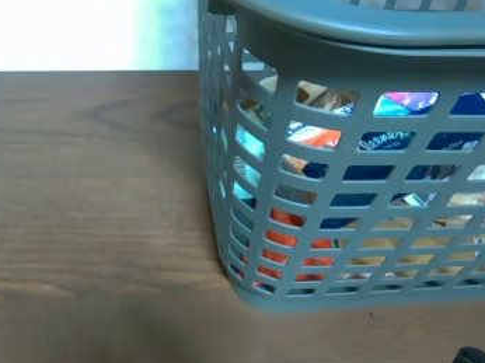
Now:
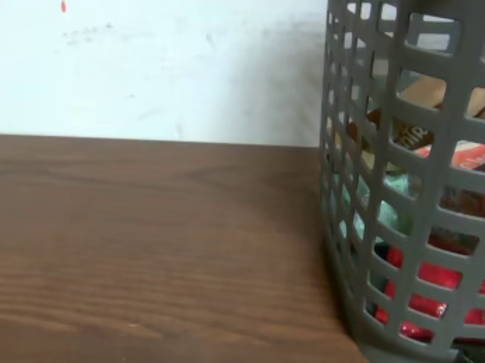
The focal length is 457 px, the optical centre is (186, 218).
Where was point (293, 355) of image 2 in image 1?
[180, 297]
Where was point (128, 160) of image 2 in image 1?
[23, 100]
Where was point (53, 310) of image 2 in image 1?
out of view
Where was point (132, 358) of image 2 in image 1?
[51, 316]
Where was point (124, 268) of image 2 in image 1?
[33, 229]
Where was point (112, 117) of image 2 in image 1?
out of view
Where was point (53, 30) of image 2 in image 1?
out of view
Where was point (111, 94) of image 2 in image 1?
out of view
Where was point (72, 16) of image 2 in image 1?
out of view
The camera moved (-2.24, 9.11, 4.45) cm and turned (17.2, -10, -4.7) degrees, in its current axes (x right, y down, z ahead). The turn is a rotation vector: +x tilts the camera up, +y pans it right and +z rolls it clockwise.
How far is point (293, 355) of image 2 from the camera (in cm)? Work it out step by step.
In image 1: (180, 297)
Lens distortion: small
Without the rotation = (180, 297) rotated by (-17.2, 10, 4.7) degrees = (251, 456)
Shift in y = 456 − 355 = 101 px
Pixels from centre = 456 − 218 = 238 px
Depth = (focal length × move down − pixels from centre × move ahead) / shift = (457 × 9.11 − 238 × 4.45) / 101 = (4163.27 − 1059.1) / 101 = 3104.17 / 101 = 30.7 cm
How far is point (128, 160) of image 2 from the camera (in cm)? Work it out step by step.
In image 1: (23, 100)
Lens distortion: small
Without the rotation = (23, 100) rotated by (-17.2, 10, 4.7) degrees = (117, 233)
Shift in y = 233 − 160 = 73 px
Pixels from centre = 233 − 218 = 15 px
Depth = (focal length × move down − pixels from centre × move ahead) / shift = (457 × 9.11 − 15 × 4.45) / 73 = (4163.27 − 66.75) / 73 = 4096.52 / 73 = 56.1 cm
